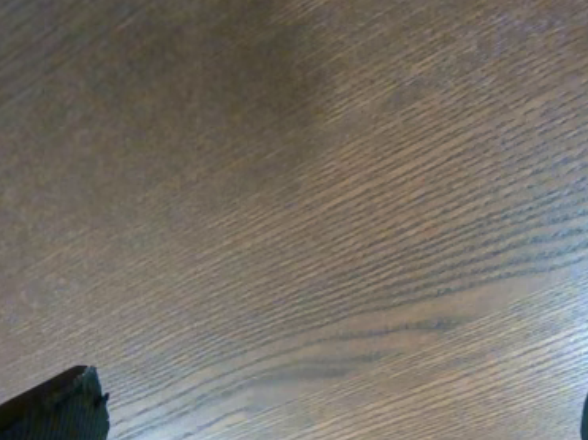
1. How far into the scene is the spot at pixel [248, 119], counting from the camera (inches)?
8.3
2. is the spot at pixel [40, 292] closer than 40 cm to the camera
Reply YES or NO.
YES
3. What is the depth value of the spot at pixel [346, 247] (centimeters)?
21.0
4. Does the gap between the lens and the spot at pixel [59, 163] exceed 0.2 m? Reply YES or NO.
YES
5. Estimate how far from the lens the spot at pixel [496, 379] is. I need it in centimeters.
20.3
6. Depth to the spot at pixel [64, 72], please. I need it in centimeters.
22.9
